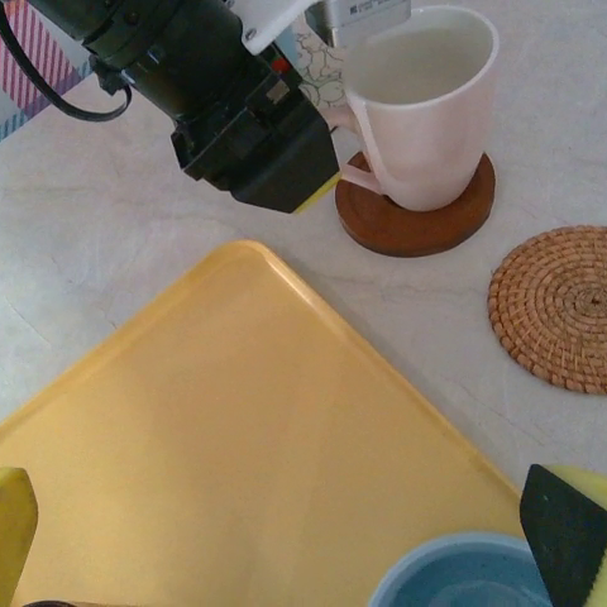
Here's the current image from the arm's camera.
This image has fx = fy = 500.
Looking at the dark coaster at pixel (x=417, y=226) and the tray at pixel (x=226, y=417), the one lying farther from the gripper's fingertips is the dark coaster.
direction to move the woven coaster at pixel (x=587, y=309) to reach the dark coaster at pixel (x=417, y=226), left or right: left
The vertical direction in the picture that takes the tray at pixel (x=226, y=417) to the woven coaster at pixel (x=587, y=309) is up.
